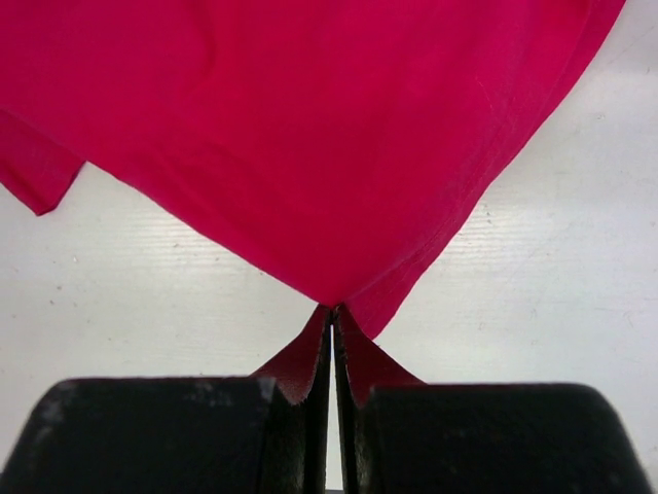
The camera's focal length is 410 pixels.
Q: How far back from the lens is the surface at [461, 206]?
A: 24.4cm or so.
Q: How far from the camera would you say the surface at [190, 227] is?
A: Depth: 27.2cm.
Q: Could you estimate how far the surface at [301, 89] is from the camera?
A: It's 22.9cm away.
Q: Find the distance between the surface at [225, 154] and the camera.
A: Roughly 24.4cm.
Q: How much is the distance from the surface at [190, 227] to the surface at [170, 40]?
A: My estimate is 11.3cm.
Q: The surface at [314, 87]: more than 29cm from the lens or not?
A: no
